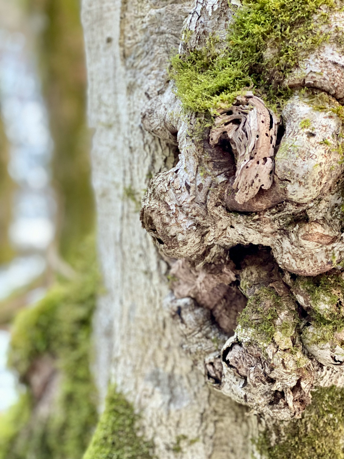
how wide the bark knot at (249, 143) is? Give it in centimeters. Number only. 5.9
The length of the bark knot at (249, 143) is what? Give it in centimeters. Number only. 9.5
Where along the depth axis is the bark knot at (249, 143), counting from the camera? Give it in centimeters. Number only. 45.3
